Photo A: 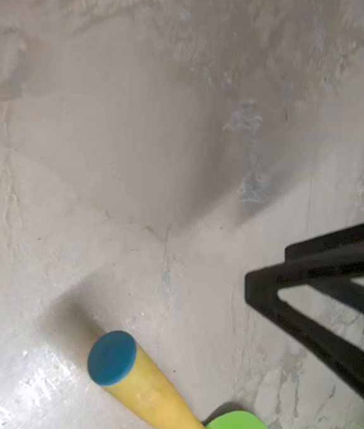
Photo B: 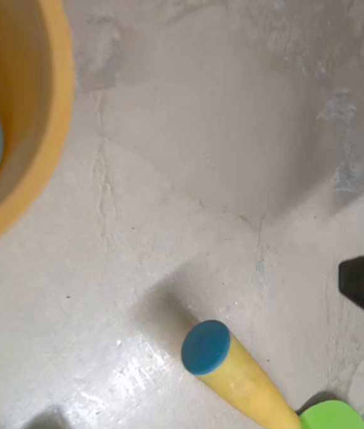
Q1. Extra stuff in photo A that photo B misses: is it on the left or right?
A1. right

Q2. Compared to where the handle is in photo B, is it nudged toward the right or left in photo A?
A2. left

